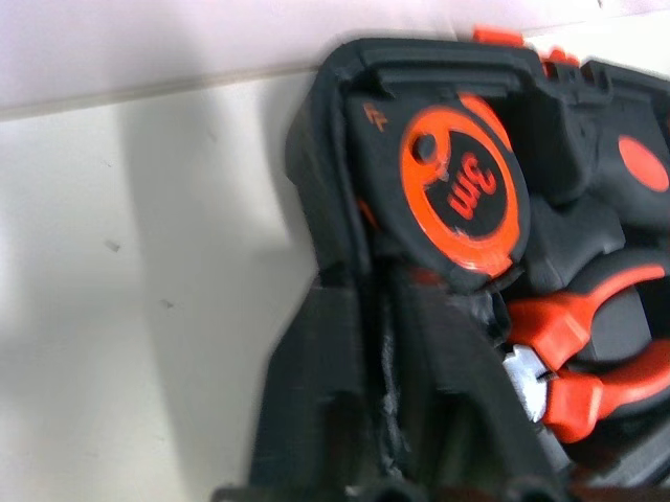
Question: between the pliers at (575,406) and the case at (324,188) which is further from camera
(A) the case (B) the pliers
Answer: B

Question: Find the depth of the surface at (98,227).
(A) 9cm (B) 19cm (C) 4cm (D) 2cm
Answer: A

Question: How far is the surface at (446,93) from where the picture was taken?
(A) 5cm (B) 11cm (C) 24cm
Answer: B

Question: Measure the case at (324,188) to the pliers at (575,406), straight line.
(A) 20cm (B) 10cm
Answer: B

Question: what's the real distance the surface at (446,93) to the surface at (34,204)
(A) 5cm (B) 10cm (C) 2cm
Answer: B

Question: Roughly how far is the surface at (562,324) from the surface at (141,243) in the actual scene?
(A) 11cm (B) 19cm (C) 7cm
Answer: A

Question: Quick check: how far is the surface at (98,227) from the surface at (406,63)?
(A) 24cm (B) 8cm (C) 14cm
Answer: B

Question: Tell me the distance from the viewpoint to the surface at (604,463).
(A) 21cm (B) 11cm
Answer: B

